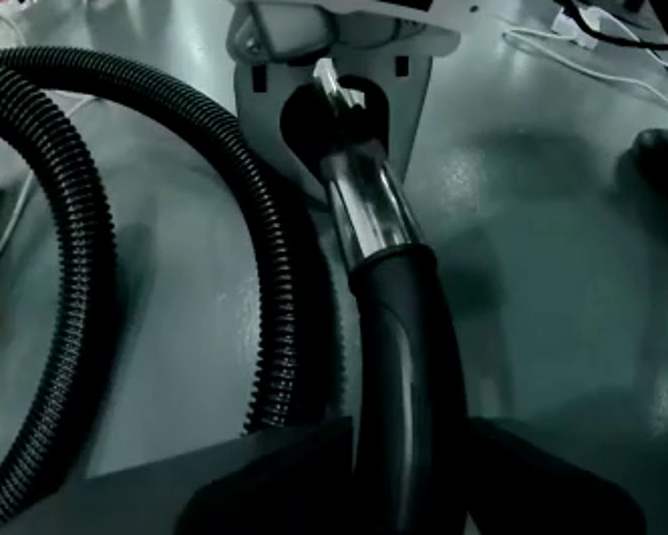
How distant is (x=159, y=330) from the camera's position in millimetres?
186

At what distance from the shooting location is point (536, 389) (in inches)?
5.80

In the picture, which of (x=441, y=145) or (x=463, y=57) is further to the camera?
(x=463, y=57)

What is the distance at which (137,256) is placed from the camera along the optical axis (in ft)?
0.702

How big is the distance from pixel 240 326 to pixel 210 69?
1.084 feet

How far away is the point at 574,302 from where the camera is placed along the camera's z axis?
16.9 cm

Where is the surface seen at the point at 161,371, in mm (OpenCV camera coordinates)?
(-105, 61, 174)

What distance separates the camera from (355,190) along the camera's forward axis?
5.19 inches

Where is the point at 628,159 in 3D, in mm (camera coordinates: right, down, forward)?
(325, -128, 232)

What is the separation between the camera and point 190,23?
43.6 centimetres

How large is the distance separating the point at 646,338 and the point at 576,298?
0.230 ft

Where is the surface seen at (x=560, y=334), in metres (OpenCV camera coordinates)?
(0.145, 0.045, 0.160)

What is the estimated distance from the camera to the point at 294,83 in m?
0.132

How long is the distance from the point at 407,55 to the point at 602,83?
460mm

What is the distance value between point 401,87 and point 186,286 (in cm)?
17.6

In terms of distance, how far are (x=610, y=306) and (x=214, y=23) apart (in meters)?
0.644

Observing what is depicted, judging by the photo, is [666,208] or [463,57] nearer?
[666,208]

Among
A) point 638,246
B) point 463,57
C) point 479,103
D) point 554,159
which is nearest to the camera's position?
point 638,246

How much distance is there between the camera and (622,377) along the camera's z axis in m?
0.140

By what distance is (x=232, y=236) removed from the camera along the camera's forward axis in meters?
0.214

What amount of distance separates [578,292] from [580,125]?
0.765 feet

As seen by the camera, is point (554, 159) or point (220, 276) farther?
point (554, 159)

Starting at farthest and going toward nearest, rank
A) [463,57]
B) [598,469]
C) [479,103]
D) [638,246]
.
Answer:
[463,57] > [479,103] > [638,246] > [598,469]
